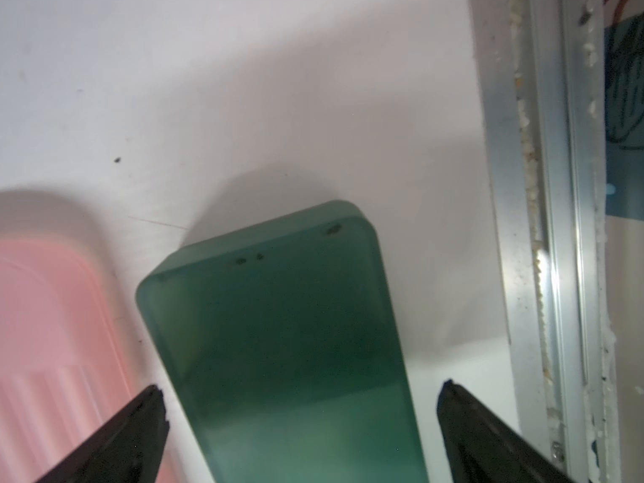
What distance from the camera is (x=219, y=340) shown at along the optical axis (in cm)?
7.9

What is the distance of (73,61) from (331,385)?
11.8 cm

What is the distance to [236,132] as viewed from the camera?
88 mm

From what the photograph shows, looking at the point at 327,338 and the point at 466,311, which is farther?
the point at 466,311

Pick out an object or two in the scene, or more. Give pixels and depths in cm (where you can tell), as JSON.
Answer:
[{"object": "wall rail", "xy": [552, 250]}, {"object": "green case", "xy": [280, 337], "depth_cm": 8.0}]

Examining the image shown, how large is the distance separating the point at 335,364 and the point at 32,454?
0.12 metres

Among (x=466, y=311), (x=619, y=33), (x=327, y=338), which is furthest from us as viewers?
(x=619, y=33)

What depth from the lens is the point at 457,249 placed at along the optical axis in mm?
108

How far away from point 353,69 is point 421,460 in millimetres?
118

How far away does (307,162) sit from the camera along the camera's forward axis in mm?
93

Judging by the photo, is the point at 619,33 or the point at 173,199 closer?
the point at 173,199

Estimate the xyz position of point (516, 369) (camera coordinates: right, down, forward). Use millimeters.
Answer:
(79, 49, 124)

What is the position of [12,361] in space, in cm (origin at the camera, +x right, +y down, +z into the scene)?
(-10.5, 3.8, 8.8)

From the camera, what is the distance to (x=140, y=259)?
0.306ft

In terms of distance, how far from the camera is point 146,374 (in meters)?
0.10

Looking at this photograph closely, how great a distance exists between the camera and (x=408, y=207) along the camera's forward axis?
0.10 metres

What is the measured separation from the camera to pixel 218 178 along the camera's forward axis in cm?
9.0

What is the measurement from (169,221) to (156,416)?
0.06 metres
